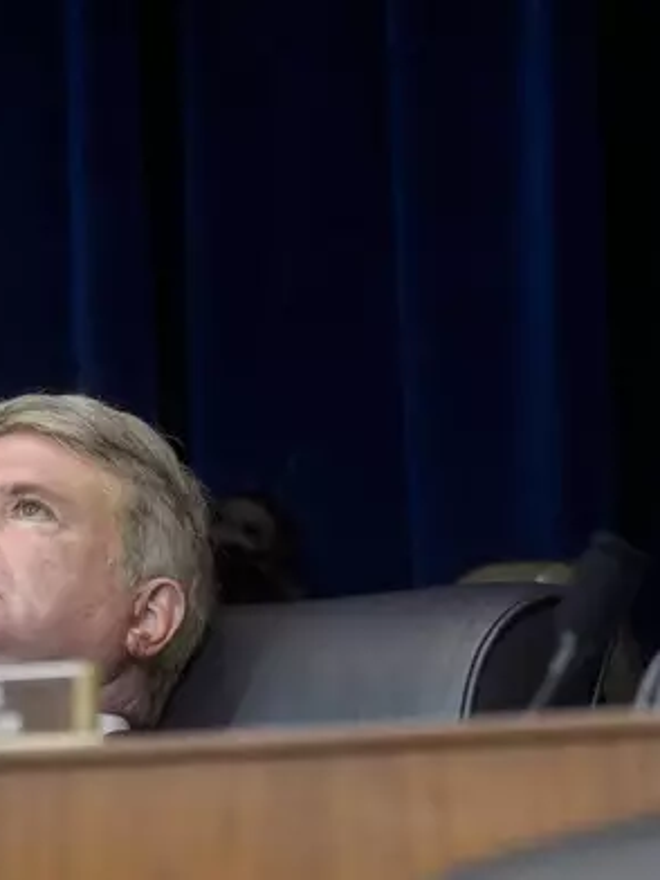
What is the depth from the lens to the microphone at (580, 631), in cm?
668.7
